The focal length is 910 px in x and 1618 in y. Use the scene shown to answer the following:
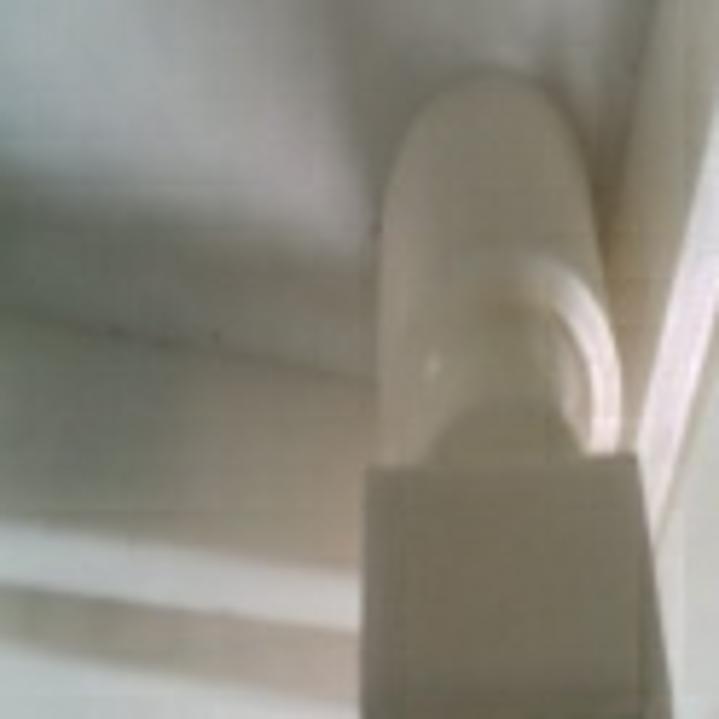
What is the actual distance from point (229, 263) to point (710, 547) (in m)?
0.077

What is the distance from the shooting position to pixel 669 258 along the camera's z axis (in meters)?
0.119

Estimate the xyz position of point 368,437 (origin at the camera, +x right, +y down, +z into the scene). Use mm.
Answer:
(1, 7, 143)

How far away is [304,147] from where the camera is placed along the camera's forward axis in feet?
0.449

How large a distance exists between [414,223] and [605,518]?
1.91 inches

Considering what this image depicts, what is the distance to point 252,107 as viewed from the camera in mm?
135

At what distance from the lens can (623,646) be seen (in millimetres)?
76

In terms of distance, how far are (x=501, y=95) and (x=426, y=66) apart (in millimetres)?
12

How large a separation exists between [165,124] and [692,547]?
0.085 metres

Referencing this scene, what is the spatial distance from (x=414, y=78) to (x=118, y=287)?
49 millimetres

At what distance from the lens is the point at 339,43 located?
0.132m

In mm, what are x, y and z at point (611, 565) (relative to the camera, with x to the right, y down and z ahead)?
(22, 10, 79)

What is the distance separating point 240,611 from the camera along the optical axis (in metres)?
0.134

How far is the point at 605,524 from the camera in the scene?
0.080m

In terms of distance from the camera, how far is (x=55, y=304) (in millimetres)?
146

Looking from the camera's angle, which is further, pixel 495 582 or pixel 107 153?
pixel 107 153

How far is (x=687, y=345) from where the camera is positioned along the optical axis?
12.0 cm

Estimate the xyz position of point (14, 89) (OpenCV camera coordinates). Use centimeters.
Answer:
(-4.7, -2.1, 13.4)

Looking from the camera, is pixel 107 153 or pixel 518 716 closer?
pixel 518 716

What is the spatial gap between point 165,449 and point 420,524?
0.064m
